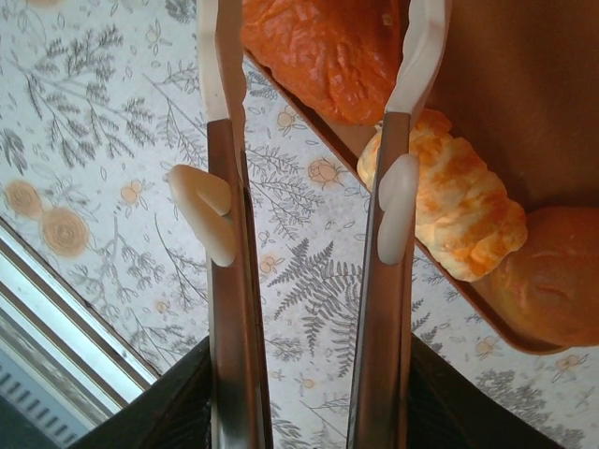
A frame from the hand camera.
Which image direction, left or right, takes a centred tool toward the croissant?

Right

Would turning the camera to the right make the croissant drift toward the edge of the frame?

No

